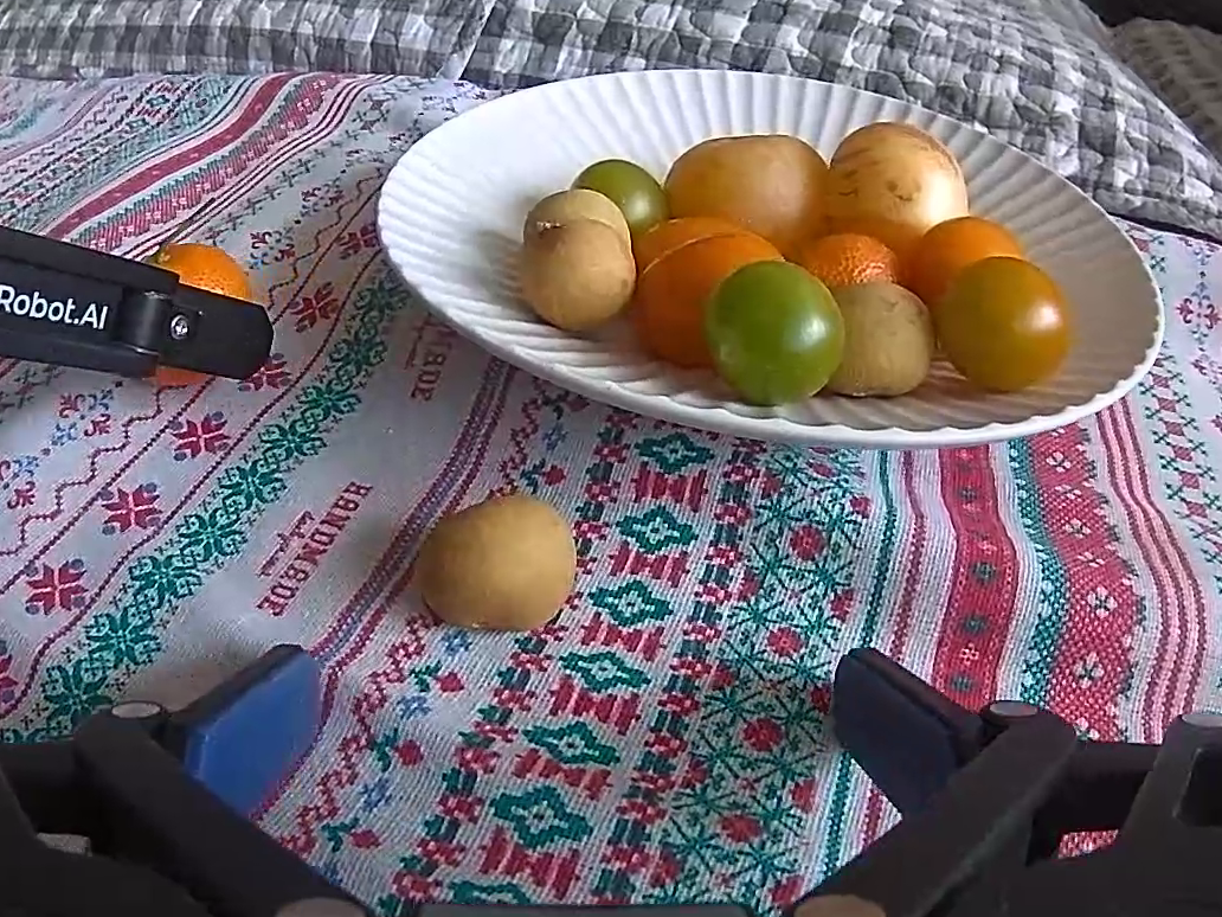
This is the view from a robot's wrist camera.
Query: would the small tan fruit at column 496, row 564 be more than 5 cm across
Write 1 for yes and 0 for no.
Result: 0
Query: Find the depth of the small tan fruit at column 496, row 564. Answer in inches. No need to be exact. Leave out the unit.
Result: 6
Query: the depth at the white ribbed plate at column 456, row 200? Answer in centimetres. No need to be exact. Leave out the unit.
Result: 24
